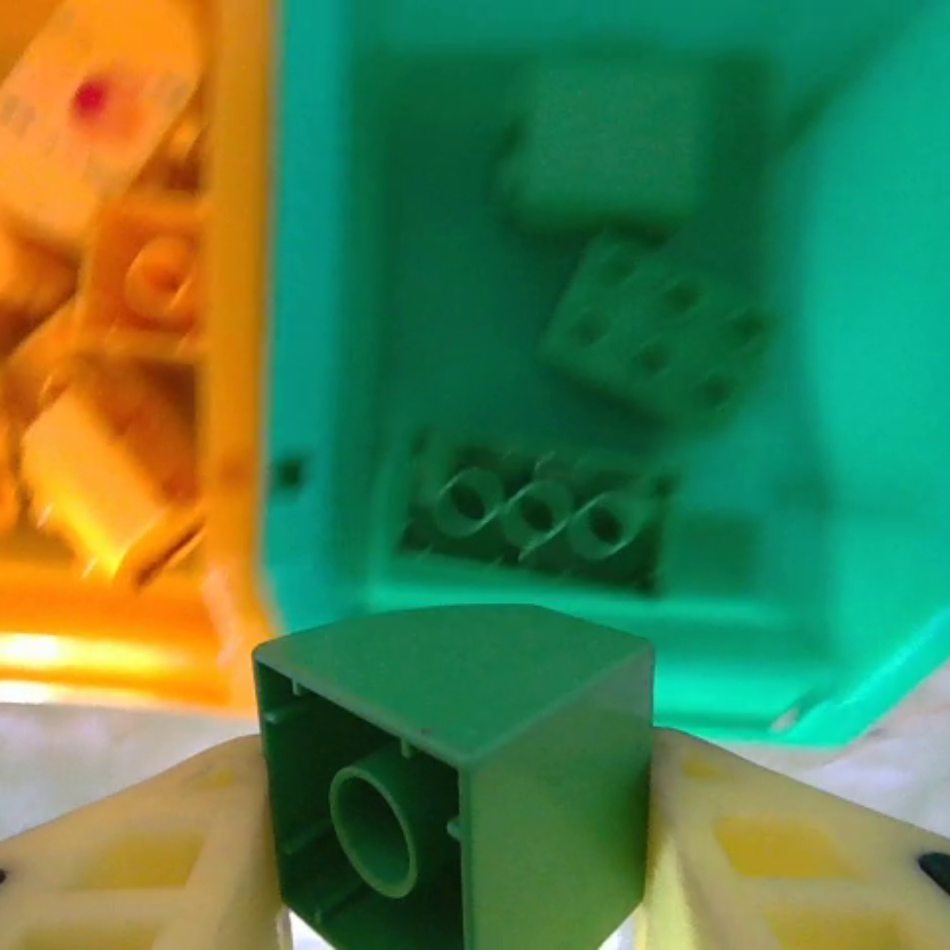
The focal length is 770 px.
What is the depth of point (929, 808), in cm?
19.9
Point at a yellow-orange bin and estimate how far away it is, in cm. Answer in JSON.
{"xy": [0, 622], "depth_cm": 16.5}
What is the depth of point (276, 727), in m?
0.079
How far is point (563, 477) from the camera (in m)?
0.180
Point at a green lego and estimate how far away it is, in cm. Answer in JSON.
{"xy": [460, 751], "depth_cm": 6.3}
